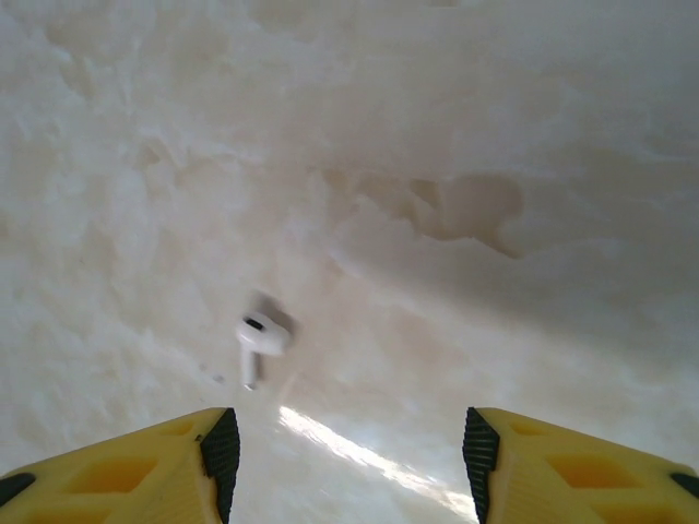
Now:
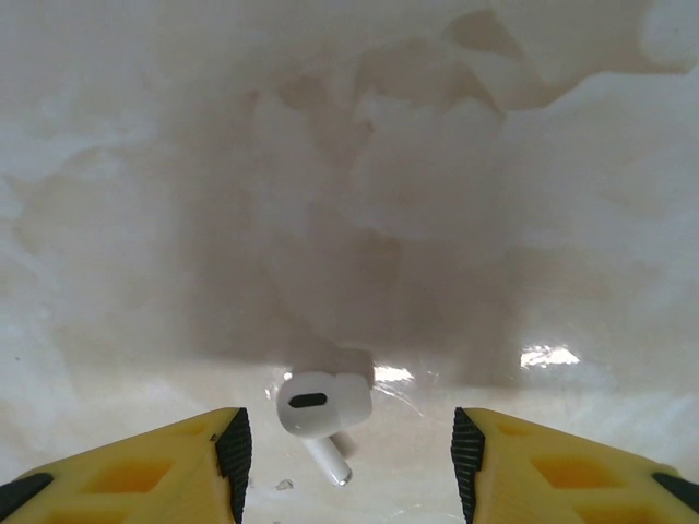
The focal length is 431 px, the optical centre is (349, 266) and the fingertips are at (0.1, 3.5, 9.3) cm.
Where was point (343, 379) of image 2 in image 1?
[278, 328]
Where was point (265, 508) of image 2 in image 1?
[202, 387]
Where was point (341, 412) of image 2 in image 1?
[266, 341]
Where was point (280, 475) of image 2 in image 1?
[218, 370]
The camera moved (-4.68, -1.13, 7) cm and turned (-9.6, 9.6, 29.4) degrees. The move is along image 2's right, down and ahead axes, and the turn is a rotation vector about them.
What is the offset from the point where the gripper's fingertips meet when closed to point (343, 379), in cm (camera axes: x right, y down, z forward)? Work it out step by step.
Match in image 1: (278, 328)
Lens distortion: small
Without the rotation = (278, 328) rotated by (9.6, -9.6, -29.4) degrees = (229, 305)
Shift in x = 229 - 343 = -114 px
Pixels from centre = 229 - 349 = -120 px
Depth = (focal length * move right - pixels from centre * move ahead) / shift = (431 * (-4.68) - (-120) * 7) / (-114) = (-2017.08 - (-840)) / (-114) = -1177.08 / (-114) = 10.3 cm
Right of the camera = (x - centre x) * depth / focal length = (343 - 349) * 10.3 / 431 = -0.1 cm
Down from the camera = (y - centre y) * depth / focal length = (379 - 266) * 10.3 / 431 = 2.7 cm
Offset = (right, down, depth) - fingertips = (-0.1, 2.7, 10.3) - (0.1, 3.5, 9.3) = (-0.2, -0.8, 1.0) cm
Between the fingers? maybe
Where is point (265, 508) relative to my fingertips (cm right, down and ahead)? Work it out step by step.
Match in image 1: (202, 387)
Lens distortion: small
Without the rotation = (202, 387) rotated by (9.6, -9.6, -29.4) degrees = (192, 394)
Shift in y = 394 - 508 = -114 px
Pixels from centre = 394 - 266 = 128 px
Depth = (focal length * move down - pixels from centre * move ahead) / shift = (431 * (-1.13) - 128 * 7) / (-114) = (-487.03 - 896) / (-114) = -1383.03 / (-114) = 12.1 cm
Right of the camera = (x - centre x) * depth / focal length = (265 - 349) * 12.1 / 431 = -2.4 cm
Down from the camera = (y - centre y) * depth / focal length = (508 - 266) * 12.1 / 431 = 6.8 cm
Offset = (right, down, depth) - fingertips = (-2.4, 6.8, 12.1) - (0.1, 3.5, 9.3) = (-2.5, 3.3, 2.8) cm
Between the fingers? no
